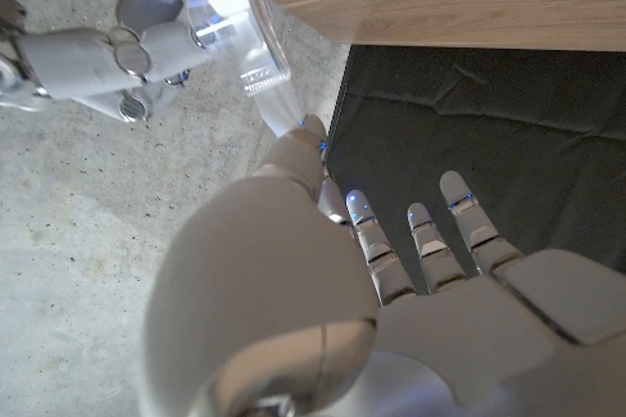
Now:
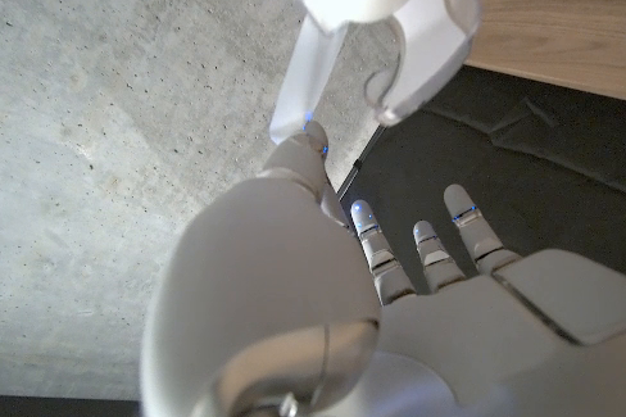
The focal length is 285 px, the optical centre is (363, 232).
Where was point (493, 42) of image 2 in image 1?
[411, 25]
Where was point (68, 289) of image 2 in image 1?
[89, 377]
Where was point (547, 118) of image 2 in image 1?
[477, 77]
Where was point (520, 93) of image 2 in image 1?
[448, 59]
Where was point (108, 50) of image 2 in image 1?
[50, 145]
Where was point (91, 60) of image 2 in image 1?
[38, 161]
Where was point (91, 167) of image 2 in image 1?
[72, 259]
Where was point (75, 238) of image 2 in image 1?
[79, 329]
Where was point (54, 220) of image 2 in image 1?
[54, 320]
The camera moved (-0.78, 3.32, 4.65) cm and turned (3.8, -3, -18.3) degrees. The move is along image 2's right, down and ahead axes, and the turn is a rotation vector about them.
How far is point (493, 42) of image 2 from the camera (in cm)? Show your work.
In image 1: (411, 25)
Lens distortion: small, but non-square pixels can throw off triangulation
Depth by eye: about 48.7 cm
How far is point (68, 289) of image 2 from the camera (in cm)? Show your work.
In image 1: (89, 377)
Lens distortion: small, but non-square pixels can throw off triangulation
Depth by eye: about 82.9 cm
